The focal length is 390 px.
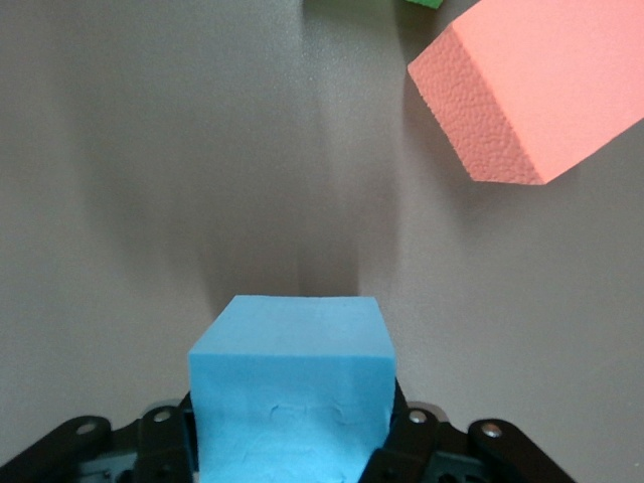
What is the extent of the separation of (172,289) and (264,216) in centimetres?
5.7

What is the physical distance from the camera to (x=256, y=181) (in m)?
0.181

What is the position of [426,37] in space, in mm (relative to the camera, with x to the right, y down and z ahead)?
(45, -93, 172)

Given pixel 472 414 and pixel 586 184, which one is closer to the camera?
pixel 586 184

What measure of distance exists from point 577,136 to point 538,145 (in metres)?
0.012

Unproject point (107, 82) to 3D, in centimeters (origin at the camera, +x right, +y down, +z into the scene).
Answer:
(-9.6, -7.3, 17.1)

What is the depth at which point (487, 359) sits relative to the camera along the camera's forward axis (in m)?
0.201

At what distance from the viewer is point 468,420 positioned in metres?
0.207

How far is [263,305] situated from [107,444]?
0.068 m

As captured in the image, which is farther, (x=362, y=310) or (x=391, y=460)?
(x=362, y=310)

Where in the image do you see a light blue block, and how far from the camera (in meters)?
(290, 388), 0.107 meters

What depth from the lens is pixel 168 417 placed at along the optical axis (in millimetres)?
101

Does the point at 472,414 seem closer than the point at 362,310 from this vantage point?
No

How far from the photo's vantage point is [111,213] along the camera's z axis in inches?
7.14

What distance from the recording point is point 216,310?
0.629ft

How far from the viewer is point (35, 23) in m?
0.166

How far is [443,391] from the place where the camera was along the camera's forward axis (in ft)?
0.669

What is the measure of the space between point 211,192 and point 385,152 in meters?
0.083
